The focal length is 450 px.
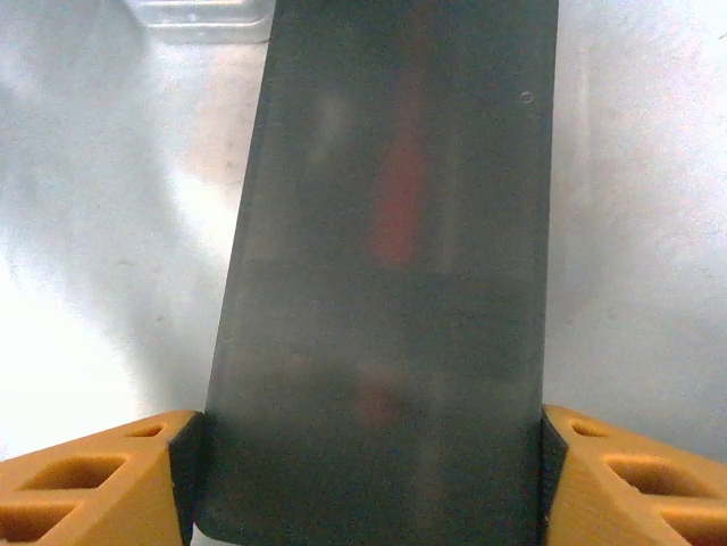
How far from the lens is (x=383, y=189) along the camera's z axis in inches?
3.77

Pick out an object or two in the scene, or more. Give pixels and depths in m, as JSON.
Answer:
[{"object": "dark flat book", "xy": [386, 228], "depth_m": 0.094}]

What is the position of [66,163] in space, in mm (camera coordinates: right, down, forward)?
(-99, -36, 145)

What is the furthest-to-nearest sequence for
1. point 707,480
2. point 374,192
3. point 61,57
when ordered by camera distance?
point 61,57 → point 374,192 → point 707,480

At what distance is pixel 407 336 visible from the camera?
8.8 centimetres

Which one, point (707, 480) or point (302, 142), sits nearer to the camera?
point (707, 480)

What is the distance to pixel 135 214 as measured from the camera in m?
0.143

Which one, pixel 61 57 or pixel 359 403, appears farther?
pixel 61 57

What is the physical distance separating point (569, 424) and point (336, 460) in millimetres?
44

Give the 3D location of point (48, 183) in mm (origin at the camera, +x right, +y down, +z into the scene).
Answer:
(-104, -29, 143)

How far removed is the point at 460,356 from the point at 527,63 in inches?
2.70

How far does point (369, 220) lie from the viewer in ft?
0.309

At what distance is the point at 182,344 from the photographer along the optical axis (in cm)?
13.7

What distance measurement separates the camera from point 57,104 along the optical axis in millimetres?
148

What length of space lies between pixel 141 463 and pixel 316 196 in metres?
0.059

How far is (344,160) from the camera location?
0.098 m

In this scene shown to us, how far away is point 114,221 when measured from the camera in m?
0.142

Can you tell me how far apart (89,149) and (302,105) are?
0.089 metres
